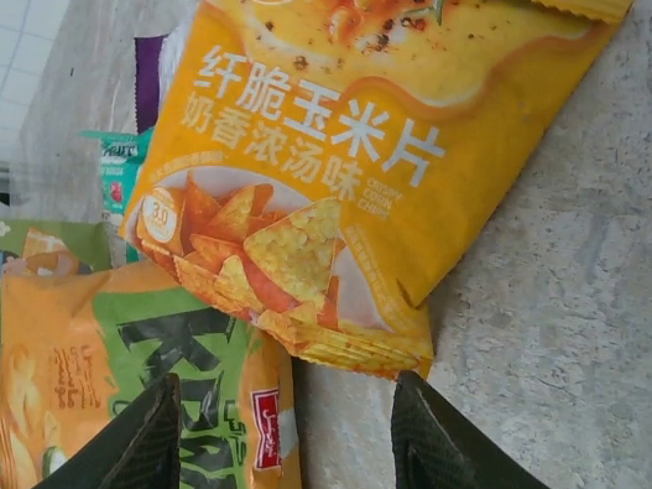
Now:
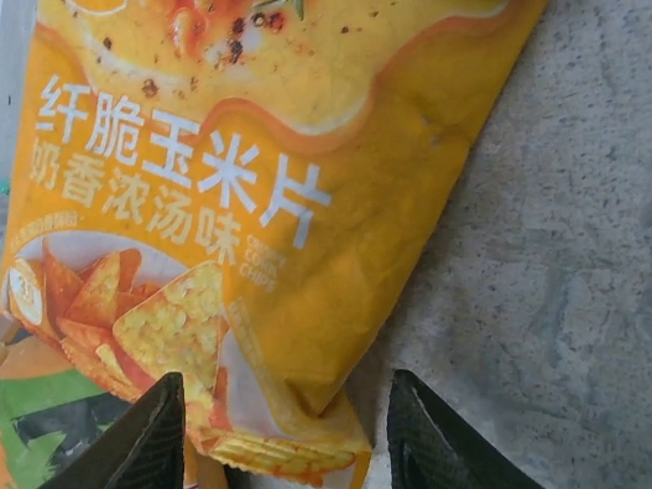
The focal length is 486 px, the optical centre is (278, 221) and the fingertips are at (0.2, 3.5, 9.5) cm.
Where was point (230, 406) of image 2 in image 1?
[340, 304]
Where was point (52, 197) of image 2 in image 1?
[201, 139]
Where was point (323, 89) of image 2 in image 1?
[449, 75]
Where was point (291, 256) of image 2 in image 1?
[406, 192]
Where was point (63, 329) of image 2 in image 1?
[195, 244]
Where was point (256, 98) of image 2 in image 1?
[393, 77]
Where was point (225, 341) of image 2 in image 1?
[340, 256]
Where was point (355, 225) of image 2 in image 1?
[461, 172]
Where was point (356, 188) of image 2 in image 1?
[465, 146]
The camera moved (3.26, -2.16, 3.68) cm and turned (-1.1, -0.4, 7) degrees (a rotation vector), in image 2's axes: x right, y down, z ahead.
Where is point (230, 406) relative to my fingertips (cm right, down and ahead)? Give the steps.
Match in image 1: (340, 304)
Lens distortion: small
Corrected for the turn = (340, 304) rotated by (1.1, 0.4, -7) degrees = (352, 286)
Shift in x = 352 - 230 = 122 px
Pixels from centre = 352 - 278 = 74 px
Depth = (focal length · move right - pixels from centre · move ahead) / shift = (486 · 3.26 - 74 · 3.68) / 122 = (1584.36 - 272.32) / 122 = 1312.04 / 122 = 10.8 cm
Right of the camera = (x - centre x) · depth / focal length = (230 - 278) · 10.8 / 486 = -1.1 cm
Down from the camera = (y - centre y) · depth / focal length = (406 - 221) · 10.8 / 486 = 4.1 cm
From the fingertips = (right, down, depth) - fingertips = (-1.1, 4.1, 10.8) - (0.2, 3.5, 9.5) = (-1.3, 0.6, 1.3) cm
Between the fingers? maybe
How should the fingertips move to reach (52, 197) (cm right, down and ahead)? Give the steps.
Match in image 1: (201, 139)
Lens distortion: small
Corrected for the turn = (201, 139) rotated by (1.1, 0.4, -7) degrees = (194, 139)
Shift in x = 194 - 52 = 142 px
Pixels from centre = 194 - 278 = -84 px
Depth = (focal length · move right - pixels from centre · move ahead) / shift = (486 · 3.26 - (-84) · 3.68) / 142 = (1584.36 - (-309.12)) / 142 = 1893.48 / 142 = 13.3 cm
Right of the camera = (x - centre x) · depth / focal length = (52 - 278) · 13.3 / 486 = -6.2 cm
Down from the camera = (y - centre y) · depth / focal length = (197 - 221) · 13.3 / 486 = -0.7 cm
From the fingertips = (right, down, depth) - fingertips = (-6.2, -0.7, 13.3) - (0.2, 3.5, 9.5) = (-6.4, -4.2, 3.8) cm
Between the fingers? no
